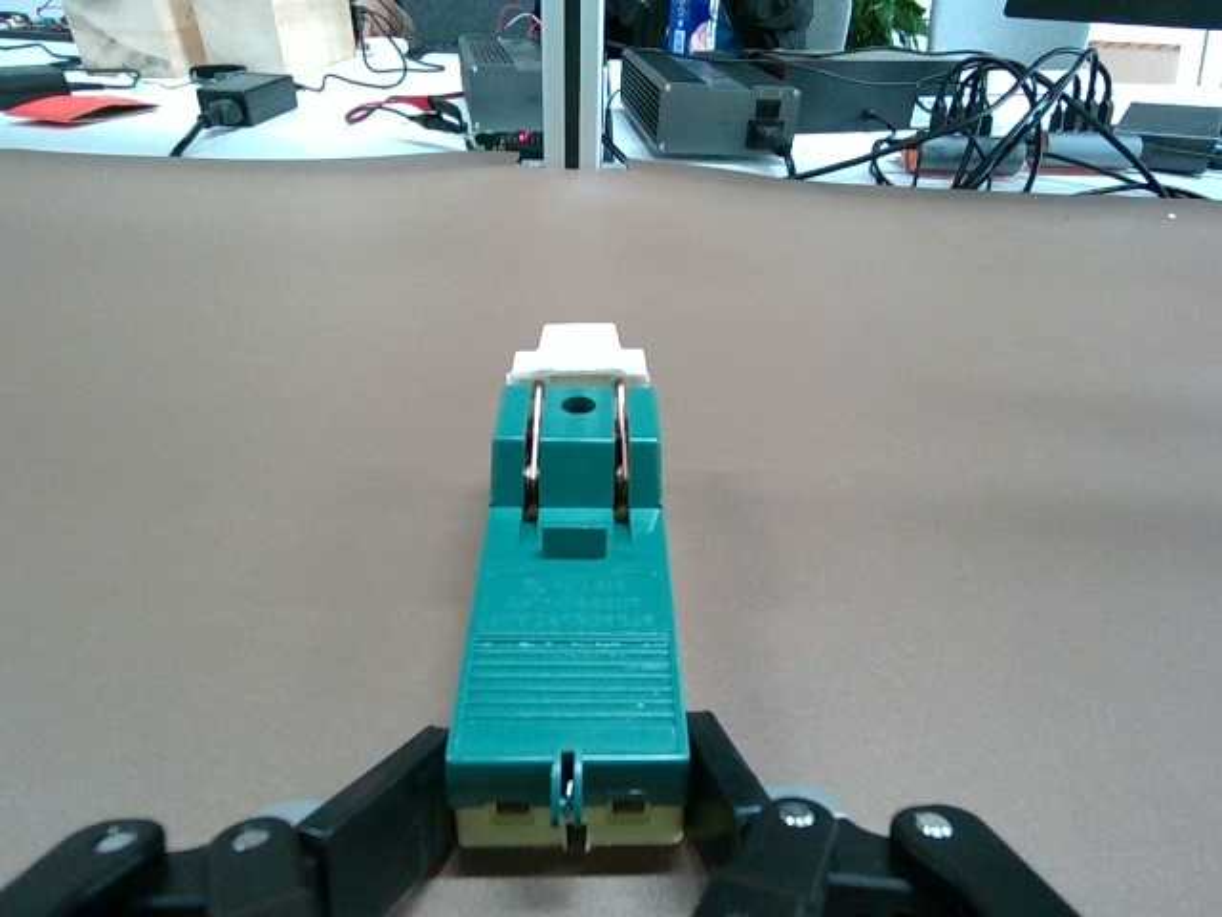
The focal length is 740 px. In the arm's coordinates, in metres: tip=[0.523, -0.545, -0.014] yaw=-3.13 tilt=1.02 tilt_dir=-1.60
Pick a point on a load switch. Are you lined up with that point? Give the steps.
Load switch: pixel (575, 612)
Going straight down, the gripper lands at: (570, 746)
Offset right in the picture ≈ 0.001 m
Offset up in the picture ≈ 0.009 m
Picture right, in the arm's axes = (cos(yaw), sin(yaw)) = (cos(-3.13), sin(-3.13)) = (-1.000, -0.012)
Picture up, in the arm's axes = (-sin(yaw), cos(yaw)) = (0.012, -1.000)
Move = offset right · picture right + offset up · picture up = 0.001 · (-1.000, -0.012) + 0.009 · (0.012, -1.000) = (-0.001, -0.009) m
Goal = tip + move = (0.523, -0.545) + (-0.001, -0.009) = (0.522, -0.554) m
Length of the move = √((-0.001)² + (-0.009)²) = 0.009 m
Lined up (within 0.02 m)? 0.009 < 0.02, so yes
